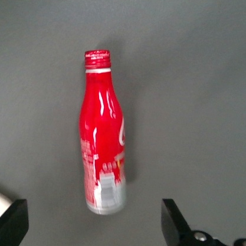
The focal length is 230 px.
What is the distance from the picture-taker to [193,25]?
0.267 m

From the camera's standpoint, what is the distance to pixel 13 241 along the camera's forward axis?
4.48 inches

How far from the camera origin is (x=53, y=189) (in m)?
0.298

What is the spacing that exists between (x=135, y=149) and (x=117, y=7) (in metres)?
0.170

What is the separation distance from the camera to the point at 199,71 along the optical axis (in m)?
0.283

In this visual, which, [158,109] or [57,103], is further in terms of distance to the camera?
[158,109]

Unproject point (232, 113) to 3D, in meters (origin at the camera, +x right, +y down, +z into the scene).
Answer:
(0.141, -0.012, 0.305)

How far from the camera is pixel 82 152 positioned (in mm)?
248

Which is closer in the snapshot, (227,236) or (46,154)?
(46,154)

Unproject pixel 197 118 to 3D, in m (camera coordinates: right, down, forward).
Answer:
(0.096, -0.005, 0.300)

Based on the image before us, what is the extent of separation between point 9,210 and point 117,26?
0.700 feet

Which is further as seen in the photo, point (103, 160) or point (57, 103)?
point (57, 103)

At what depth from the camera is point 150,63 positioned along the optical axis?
10.67 inches

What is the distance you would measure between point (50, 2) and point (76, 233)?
0.302 metres

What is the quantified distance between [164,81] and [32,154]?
0.188 meters

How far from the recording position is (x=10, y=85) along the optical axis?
253 mm

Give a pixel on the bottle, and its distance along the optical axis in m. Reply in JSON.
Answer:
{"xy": [103, 142], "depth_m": 0.232}

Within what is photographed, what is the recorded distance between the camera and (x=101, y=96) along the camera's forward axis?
0.750 ft
